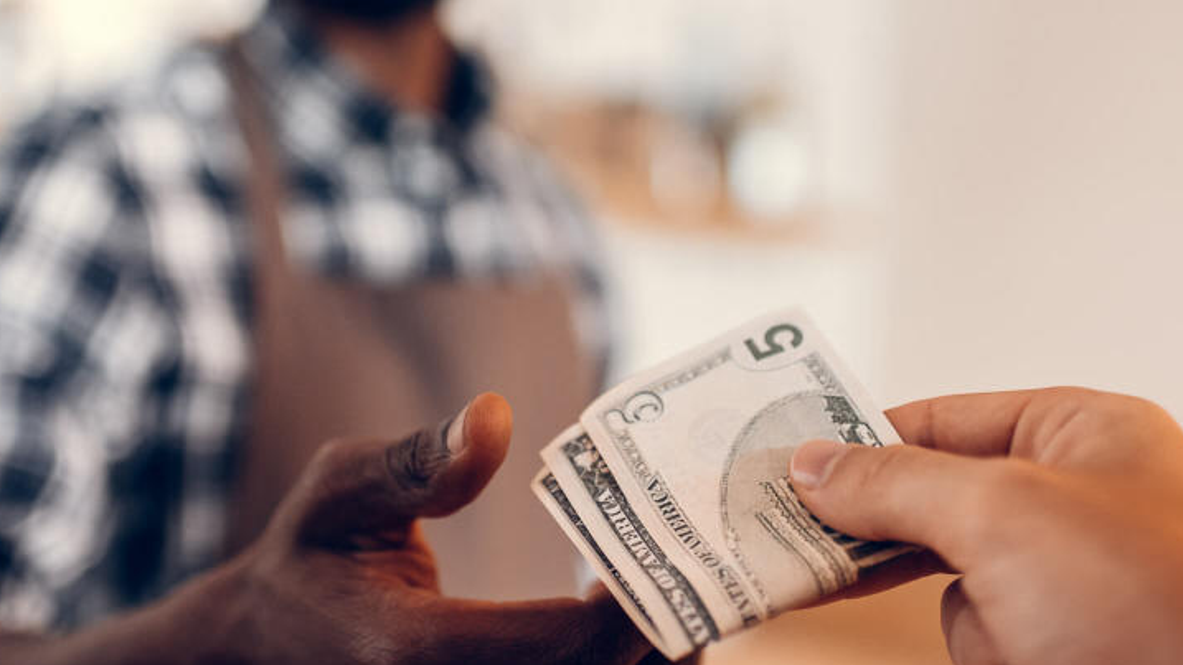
Operator: What depth would a depth sensor at the camera report for the folded banknote at (715, 482)?
Options: 71.8 centimeters | 16.3 centimeters | 34.2 centimeters | 7.7 centimeters
Robot: 34.2 centimeters
